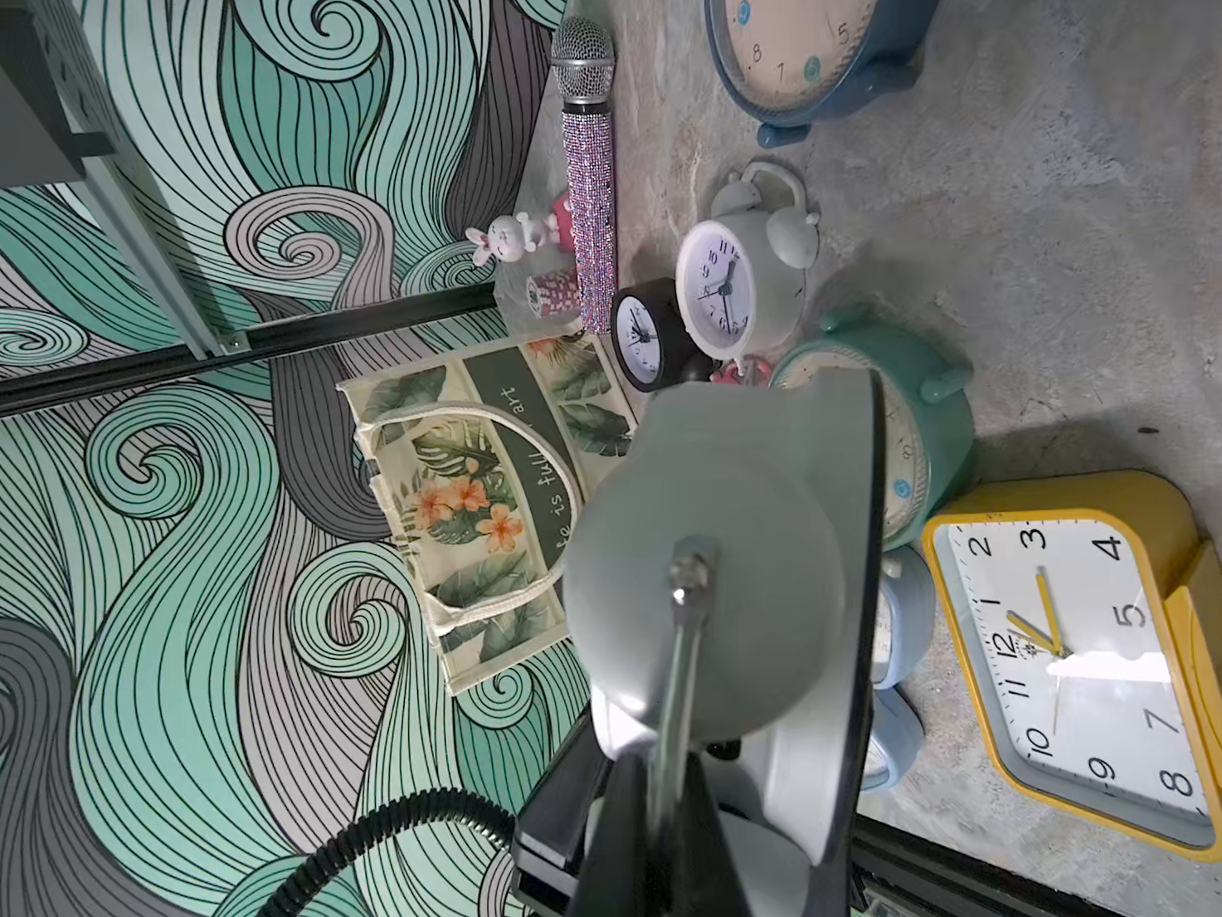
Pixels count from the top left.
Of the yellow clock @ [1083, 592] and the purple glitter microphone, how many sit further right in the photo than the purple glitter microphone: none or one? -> one
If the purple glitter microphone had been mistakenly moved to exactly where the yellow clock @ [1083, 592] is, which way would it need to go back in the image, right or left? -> left
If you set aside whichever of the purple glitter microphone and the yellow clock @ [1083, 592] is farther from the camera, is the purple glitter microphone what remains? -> no
